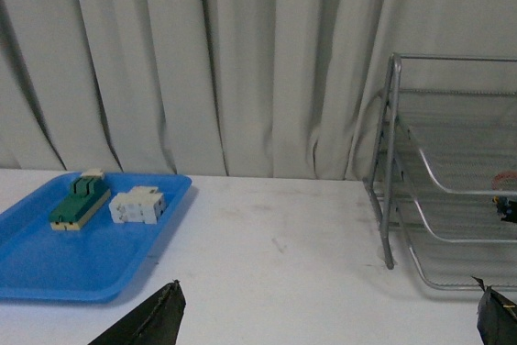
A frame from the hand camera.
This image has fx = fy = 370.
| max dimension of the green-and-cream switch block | 12.5 cm. |
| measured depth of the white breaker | 59.5 cm. |
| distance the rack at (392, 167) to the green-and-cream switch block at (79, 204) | 50.8 cm. |
